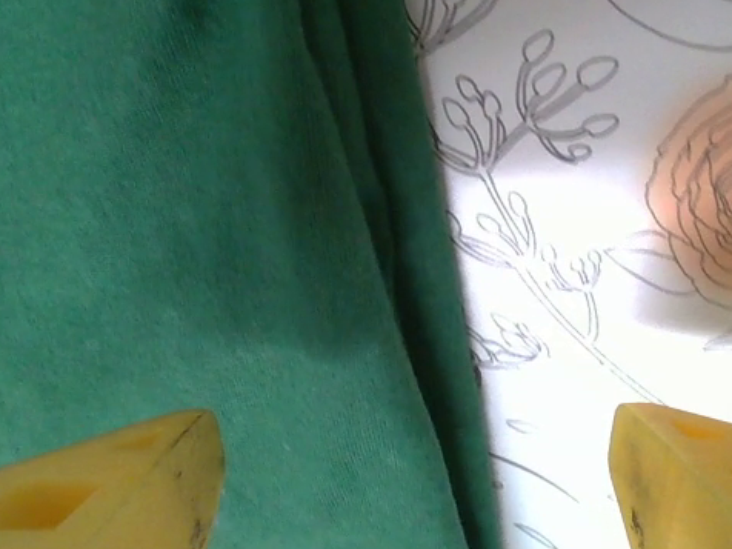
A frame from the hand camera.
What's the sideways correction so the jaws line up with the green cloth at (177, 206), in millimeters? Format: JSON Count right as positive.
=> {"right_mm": -43}
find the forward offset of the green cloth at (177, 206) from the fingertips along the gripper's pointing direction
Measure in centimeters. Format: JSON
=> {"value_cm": 2.9}
